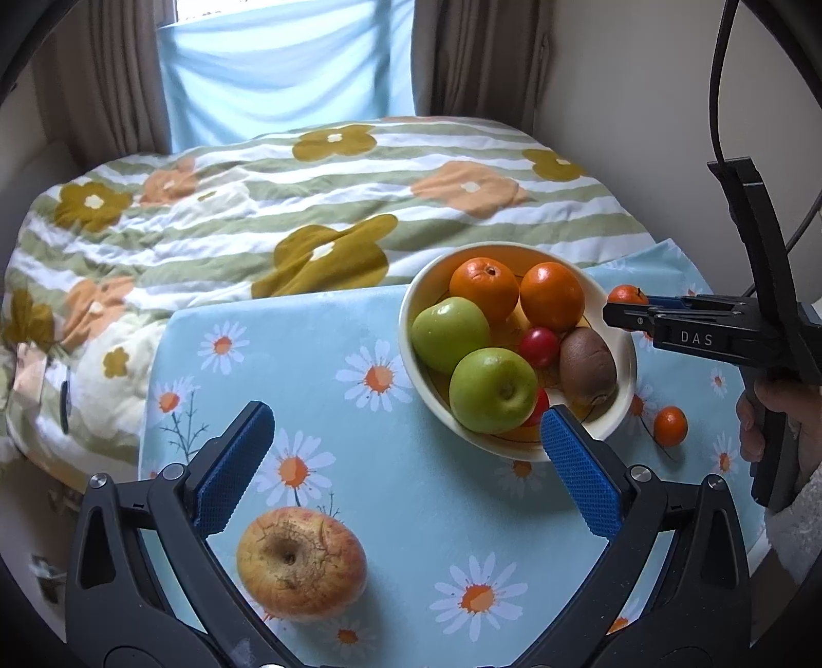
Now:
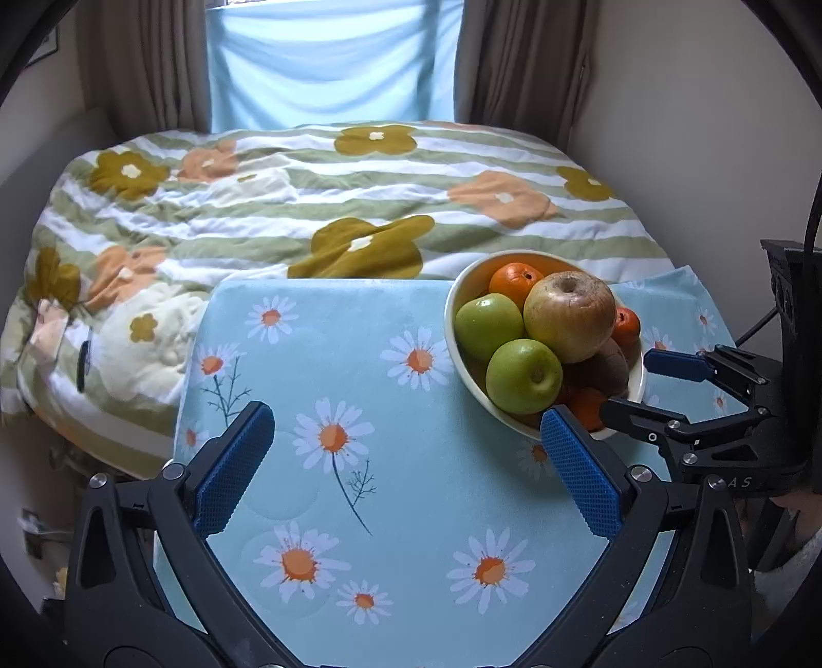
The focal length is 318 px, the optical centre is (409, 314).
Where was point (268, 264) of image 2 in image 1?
[232, 283]
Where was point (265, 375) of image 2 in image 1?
[220, 408]
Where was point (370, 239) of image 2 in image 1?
[332, 246]
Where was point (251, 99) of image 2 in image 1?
[209, 114]
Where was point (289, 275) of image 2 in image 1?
[253, 293]
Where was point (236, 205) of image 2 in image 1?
[198, 225]
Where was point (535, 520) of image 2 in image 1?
[522, 540]
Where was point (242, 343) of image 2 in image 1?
[196, 376]
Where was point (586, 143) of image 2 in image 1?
[552, 122]
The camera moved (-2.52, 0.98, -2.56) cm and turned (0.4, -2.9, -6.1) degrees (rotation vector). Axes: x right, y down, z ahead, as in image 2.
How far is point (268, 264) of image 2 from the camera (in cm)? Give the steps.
Match in image 1: (232, 283)
Lens distortion: too large to triangulate
Depth by eye ≈ 58.5 cm
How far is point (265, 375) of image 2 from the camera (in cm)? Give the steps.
Match in image 1: (220, 408)
Lens distortion: too large to triangulate
Depth by eye ≈ 24.5 cm
